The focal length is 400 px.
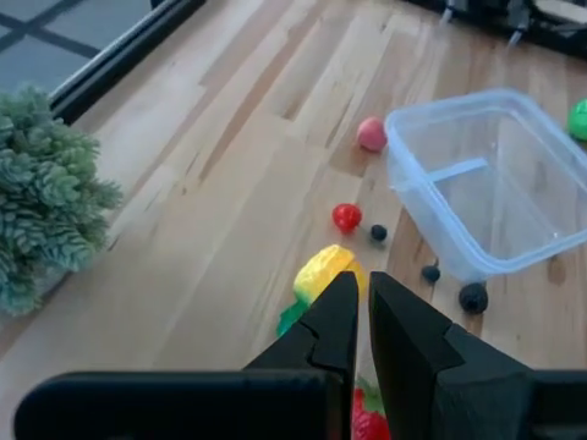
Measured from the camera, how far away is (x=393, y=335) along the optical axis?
0.253 feet

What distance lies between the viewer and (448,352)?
6.1 centimetres

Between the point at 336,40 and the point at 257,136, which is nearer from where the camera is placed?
the point at 257,136

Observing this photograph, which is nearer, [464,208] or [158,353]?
[158,353]

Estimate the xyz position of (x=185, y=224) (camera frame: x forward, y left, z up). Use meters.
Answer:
(0.342, 0.090, -0.004)

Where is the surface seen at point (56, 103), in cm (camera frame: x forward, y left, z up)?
(39.2, 22.0, 10.9)

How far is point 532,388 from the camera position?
0.03 m

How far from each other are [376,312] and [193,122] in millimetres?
363

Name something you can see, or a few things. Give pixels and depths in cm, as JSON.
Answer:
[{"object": "yellow fruit", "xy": [324, 269], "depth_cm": 27.9}]

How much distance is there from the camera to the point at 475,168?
410 mm

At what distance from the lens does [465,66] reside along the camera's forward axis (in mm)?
520

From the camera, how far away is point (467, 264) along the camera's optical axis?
29.4cm

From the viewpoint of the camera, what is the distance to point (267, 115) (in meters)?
0.43

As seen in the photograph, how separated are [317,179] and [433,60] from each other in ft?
0.91

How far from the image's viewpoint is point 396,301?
83 mm

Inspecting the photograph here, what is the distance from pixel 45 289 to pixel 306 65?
35.9 centimetres

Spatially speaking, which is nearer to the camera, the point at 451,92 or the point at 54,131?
the point at 54,131

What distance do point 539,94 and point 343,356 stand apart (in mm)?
578
